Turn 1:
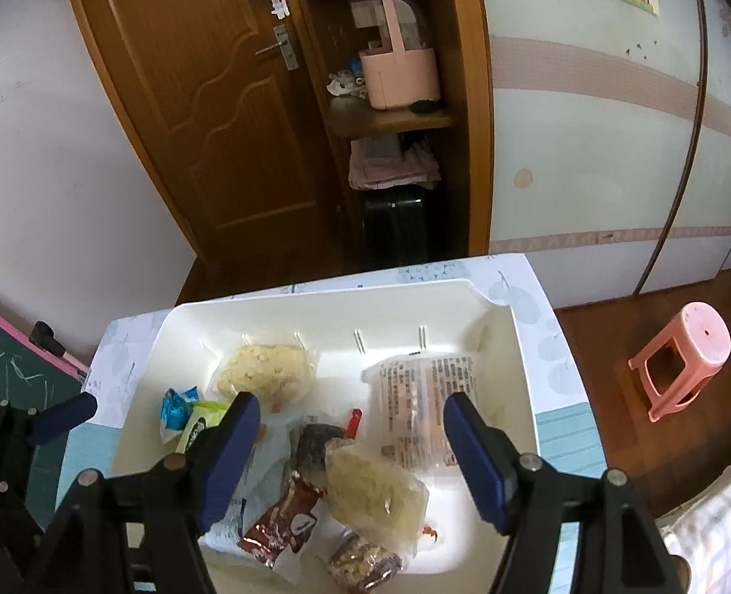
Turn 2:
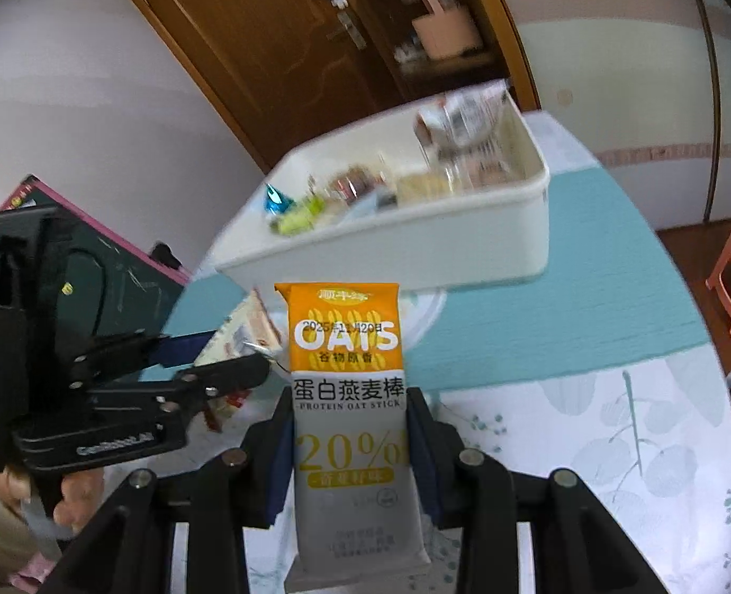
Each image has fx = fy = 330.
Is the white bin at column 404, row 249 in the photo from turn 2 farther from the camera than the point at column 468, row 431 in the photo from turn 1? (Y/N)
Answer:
Y
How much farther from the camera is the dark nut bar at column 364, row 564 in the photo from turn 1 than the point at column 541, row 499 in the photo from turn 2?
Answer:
104 mm
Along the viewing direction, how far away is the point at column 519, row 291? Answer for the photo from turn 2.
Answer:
227 mm
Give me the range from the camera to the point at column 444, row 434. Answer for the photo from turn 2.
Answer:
89 mm
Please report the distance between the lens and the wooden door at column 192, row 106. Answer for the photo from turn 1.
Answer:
1015 mm
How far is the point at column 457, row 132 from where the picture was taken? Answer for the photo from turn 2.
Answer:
275 mm
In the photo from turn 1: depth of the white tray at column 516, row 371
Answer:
197 mm
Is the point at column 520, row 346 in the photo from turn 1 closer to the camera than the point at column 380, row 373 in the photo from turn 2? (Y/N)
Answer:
N
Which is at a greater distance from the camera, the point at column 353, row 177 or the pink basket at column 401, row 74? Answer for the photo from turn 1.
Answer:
the point at column 353, row 177
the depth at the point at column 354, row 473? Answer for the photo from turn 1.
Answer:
194 mm
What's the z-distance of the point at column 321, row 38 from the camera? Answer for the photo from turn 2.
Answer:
1074 mm
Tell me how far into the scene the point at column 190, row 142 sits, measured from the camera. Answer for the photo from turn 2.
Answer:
1189 mm
